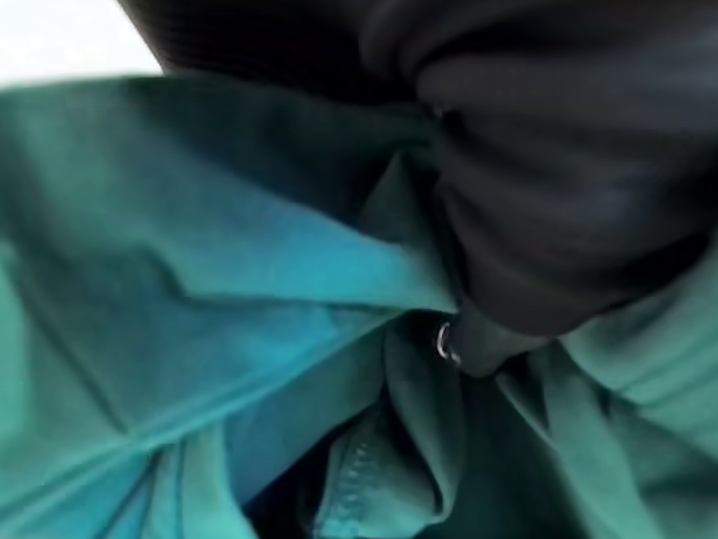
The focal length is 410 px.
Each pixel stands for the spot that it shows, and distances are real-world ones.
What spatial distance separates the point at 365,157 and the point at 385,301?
0.03m

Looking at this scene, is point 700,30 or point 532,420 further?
point 532,420

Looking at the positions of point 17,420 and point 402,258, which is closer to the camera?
point 17,420

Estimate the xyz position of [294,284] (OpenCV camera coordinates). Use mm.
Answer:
(-11, 3, 72)

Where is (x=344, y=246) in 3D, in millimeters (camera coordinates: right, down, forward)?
(-3, -4, 71)

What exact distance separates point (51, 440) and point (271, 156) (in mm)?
51

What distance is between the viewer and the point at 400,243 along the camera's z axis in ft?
0.23

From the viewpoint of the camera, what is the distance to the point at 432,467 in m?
0.09

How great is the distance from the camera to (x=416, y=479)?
9.4cm

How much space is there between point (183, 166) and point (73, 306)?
0.081ft

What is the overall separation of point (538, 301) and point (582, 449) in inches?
1.31

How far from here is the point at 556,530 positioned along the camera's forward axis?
0.09 metres

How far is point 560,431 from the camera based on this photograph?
0.254ft

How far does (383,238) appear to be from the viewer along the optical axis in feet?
0.24

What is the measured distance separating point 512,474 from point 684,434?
0.04 meters

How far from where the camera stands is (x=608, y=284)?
63 millimetres

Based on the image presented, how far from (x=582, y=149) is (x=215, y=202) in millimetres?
54

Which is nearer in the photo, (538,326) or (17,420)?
(17,420)

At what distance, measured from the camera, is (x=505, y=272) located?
0.218 ft

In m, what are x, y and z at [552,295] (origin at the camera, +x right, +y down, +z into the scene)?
(0.031, 0.004, 0.065)

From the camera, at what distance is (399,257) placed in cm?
7.1
